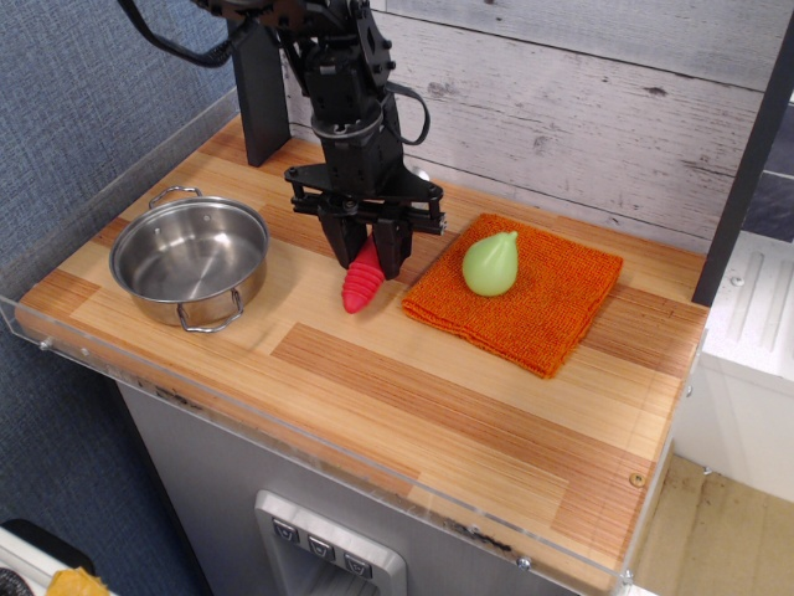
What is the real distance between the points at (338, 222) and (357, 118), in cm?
7.6
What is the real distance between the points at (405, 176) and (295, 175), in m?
0.068
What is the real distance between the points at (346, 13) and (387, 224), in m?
0.128
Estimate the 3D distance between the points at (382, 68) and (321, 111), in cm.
3.9
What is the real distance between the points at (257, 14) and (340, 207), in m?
0.148
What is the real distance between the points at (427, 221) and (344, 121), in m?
0.077
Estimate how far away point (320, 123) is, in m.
0.407
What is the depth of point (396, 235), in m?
0.444
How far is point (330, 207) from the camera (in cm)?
45.5
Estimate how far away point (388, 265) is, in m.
0.466
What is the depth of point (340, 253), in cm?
47.7
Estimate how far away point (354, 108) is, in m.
0.396
